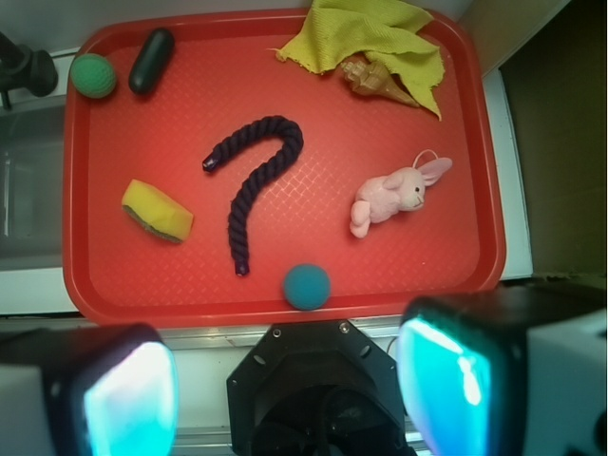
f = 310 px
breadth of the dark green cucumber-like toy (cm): 2.8
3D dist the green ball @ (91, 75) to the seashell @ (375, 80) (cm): 26.4
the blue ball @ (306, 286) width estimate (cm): 4.0
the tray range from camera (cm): 28.7
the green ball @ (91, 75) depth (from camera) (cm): 27.8
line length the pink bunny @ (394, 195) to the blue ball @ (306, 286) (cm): 10.6
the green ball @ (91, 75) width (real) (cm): 4.1
